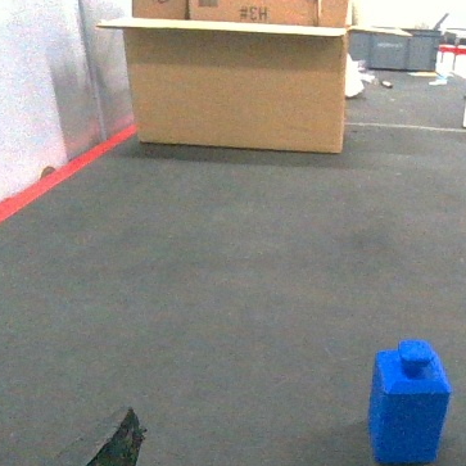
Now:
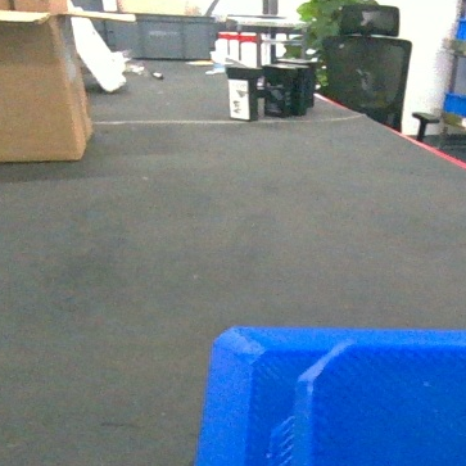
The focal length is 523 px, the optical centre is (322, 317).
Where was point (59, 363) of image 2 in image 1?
[365, 309]
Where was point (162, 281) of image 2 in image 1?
[433, 260]
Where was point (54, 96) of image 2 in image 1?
[333, 98]
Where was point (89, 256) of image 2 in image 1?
[367, 231]
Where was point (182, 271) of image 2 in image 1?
[449, 254]
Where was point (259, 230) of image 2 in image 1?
out of view
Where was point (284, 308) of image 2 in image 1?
out of view
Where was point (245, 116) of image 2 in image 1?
out of view
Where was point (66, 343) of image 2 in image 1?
[366, 294]
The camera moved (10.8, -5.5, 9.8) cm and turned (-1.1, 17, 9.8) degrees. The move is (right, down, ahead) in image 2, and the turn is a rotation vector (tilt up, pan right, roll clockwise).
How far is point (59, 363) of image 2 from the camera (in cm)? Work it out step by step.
Match in image 1: (365, 309)
Lens distortion: small
Corrected for the turn = (365, 309) rotated by (1.1, -17, -9.8) degrees = (206, 305)
Shift in x = 206 - 59 = 147 px
Pixels from centre = 206 - 322 = -116 px
Depth = (focal length * move right - pixels from centre * move ahead) / shift = (523 * 10.8 - (-116) * 9.8) / 147 = (5648.4 - (-1136.8)) / 147 = 6785.2 / 147 = 46.2 cm
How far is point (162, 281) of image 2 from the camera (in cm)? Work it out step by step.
Match in image 1: (433, 260)
Lens distortion: small
Corrected for the turn = (433, 260) rotated by (1.1, -17, -9.8) degrees = (265, 246)
Shift in x = 265 - 162 = 103 px
Pixels from centre = 265 - 322 = -57 px
Depth = (focal length * move right - pixels from centre * move ahead) / shift = (523 * 10.8 - (-57) * 9.8) / 103 = (5648.4 - (-558.6)) / 103 = 6207 / 103 = 60.3 cm
